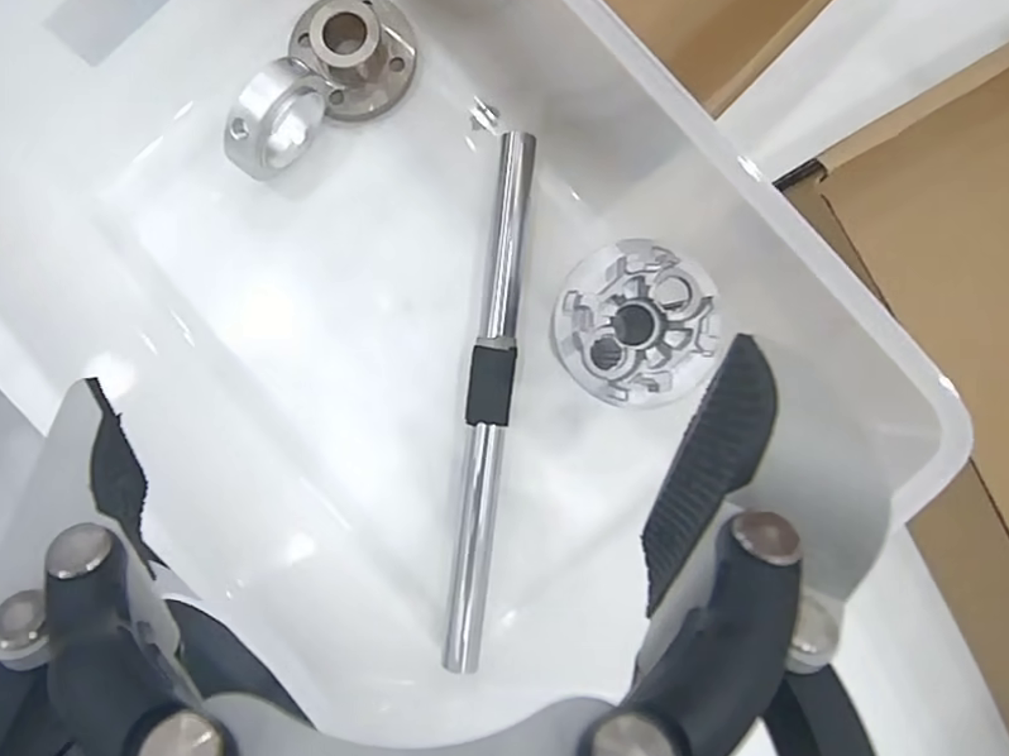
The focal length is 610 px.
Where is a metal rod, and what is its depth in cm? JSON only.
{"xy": [488, 397], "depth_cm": 24.2}
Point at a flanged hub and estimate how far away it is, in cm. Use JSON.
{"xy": [353, 48], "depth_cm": 24.8}
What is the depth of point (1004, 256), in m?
0.255
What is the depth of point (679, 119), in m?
0.182
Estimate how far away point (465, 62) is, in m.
0.257
